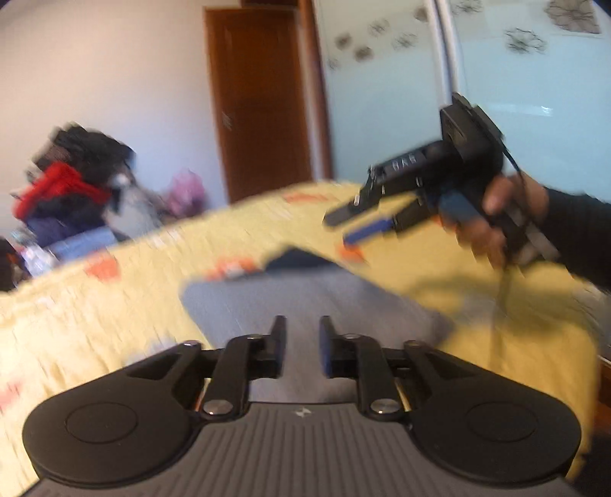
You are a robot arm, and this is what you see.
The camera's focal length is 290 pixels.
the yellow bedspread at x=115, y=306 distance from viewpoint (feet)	1.3
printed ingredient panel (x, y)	not found
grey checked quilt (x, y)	no grey checked quilt in this image
